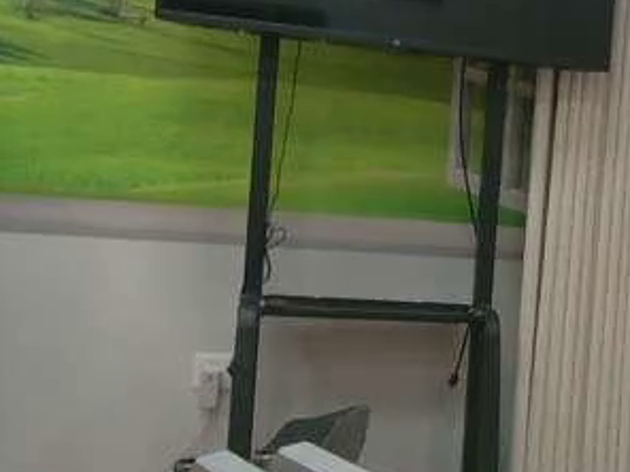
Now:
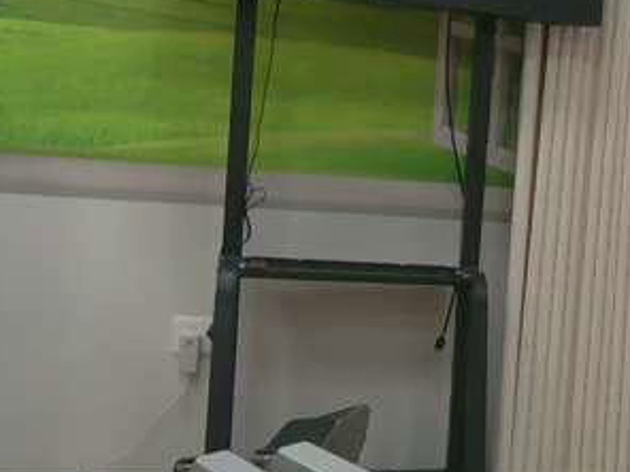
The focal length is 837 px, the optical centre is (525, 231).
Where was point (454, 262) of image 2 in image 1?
[468, 300]
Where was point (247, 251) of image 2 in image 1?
[267, 290]
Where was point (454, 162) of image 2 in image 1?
[468, 203]
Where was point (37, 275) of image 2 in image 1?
[65, 312]
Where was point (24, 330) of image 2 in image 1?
[52, 366]
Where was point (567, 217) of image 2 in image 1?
[578, 255]
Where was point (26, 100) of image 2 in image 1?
[58, 145]
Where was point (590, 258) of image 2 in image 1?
[601, 295]
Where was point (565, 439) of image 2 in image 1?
out of view
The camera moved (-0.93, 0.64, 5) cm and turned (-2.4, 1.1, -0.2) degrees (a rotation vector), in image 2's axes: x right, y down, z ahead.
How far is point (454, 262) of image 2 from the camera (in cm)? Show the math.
Same point in image 1: (468, 300)
Lens distortion: small
Corrected for the turn = (468, 300) rotated by (2.4, -1.1, 0.2) degrees = (452, 265)
Disparity in y = 265 - 262 = 3 px, too small to triangulate
Estimated depth: about 202.5 cm
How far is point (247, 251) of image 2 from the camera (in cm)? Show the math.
Same point in image 1: (267, 290)
Lens distortion: small
Corrected for the turn = (267, 290) rotated by (2.4, -1.1, 0.2) degrees = (250, 254)
Disparity in x = 250 - 247 = 3 px, too small to triangulate
Estimated depth: about 191.0 cm
